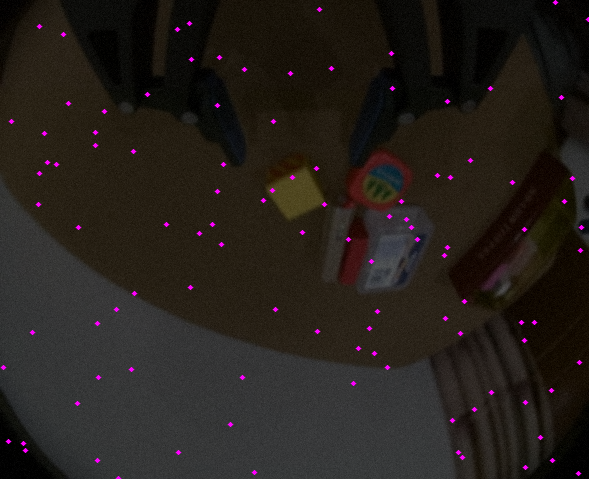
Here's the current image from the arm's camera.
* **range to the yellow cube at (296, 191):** 5.9 in
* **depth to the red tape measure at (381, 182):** 6.2 in
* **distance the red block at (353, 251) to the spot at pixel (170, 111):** 6.4 in
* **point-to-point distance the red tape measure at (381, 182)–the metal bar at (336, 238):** 2.2 in
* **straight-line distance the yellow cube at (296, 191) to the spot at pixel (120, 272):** 10.5 in
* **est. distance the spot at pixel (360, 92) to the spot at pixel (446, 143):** 3.5 in
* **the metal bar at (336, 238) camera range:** 7.1 in
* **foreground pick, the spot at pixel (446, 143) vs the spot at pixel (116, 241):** The spot at pixel (446, 143)
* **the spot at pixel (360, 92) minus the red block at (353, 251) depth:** -1.9 in
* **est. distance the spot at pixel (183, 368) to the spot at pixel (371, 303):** 11.1 in
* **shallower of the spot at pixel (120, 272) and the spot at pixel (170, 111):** The spot at pixel (170, 111)
